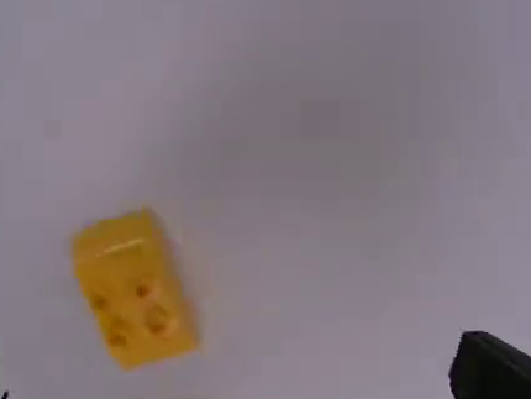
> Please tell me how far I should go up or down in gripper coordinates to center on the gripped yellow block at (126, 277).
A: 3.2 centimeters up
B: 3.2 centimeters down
B
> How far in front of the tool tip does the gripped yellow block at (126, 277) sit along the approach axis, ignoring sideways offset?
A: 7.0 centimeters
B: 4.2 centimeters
A
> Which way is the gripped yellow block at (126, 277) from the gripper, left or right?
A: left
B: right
A
